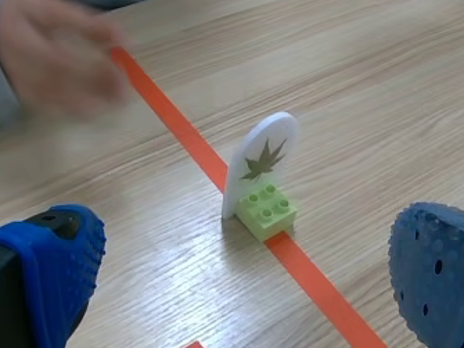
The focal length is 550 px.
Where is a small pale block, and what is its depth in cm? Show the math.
Location: (265, 210)
Endpoints: (250, 193), (283, 230)
Span in the image = √((283 - 250)² + (230 - 193)²) = 50 px
Real span ≈ 3.7 cm
Depth = focal length · real span / span in the image = 550 · 3.7 / 50 = 40.7 cm
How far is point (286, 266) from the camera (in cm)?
39.2
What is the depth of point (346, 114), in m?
0.498
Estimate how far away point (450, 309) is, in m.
0.103
